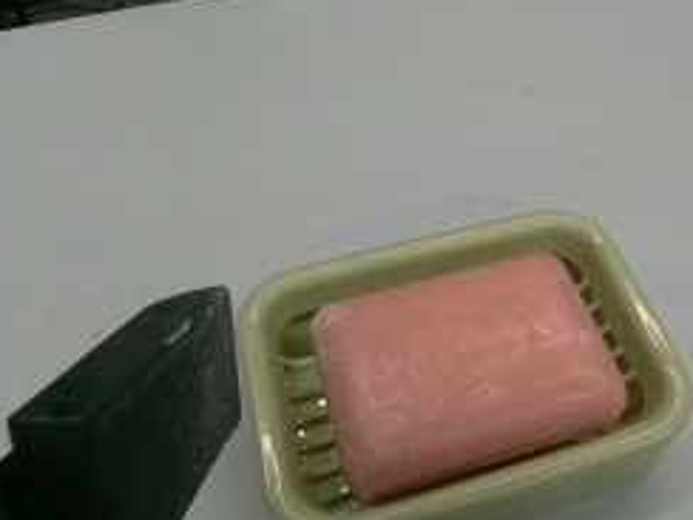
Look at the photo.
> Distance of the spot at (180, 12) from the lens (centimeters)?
33.3 centimeters, roughly.
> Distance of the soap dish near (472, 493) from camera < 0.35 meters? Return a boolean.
true
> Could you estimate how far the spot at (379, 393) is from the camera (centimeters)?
Roughly 15.7 centimeters from the viewpoint.
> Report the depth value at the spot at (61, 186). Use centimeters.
About 26.9 centimeters from the camera.
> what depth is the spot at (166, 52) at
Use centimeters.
Looks like 31.4 centimeters.
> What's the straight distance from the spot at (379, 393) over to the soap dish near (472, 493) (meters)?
Somewhere around 0.035 meters.
